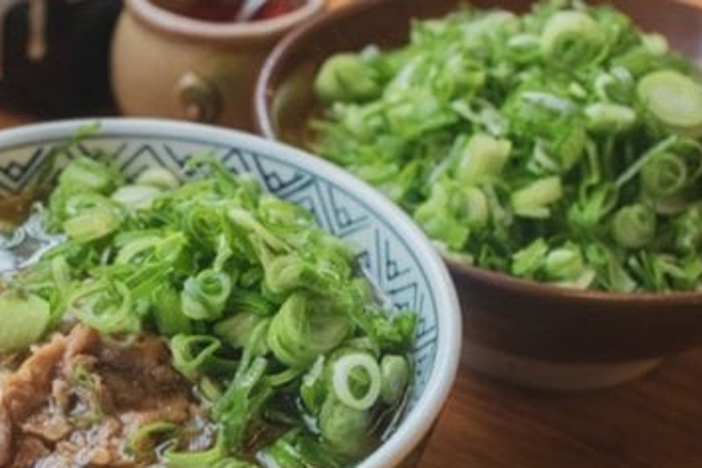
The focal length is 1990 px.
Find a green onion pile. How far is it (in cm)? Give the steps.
Pixel: (217, 320)
Opposite edges: (38, 201), (379, 431)
Span in pixels = sqrt((379 - 38)^2 + (431 - 201)^2) = 411 px
Physical span: about 9.6 cm
Depth = focal length * physical span / span in pixels = 1990 * 9.6 / 411 = 46.5 cm
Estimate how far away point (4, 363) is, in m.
0.466
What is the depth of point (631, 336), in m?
0.501
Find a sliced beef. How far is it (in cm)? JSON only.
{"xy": [20, 411], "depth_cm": 45.2}
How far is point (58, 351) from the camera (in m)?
0.460
